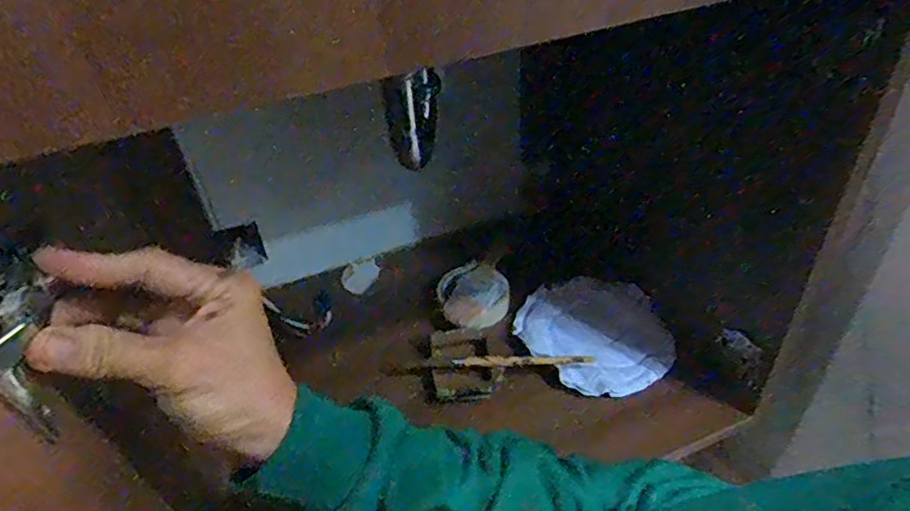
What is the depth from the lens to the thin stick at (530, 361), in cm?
64.2
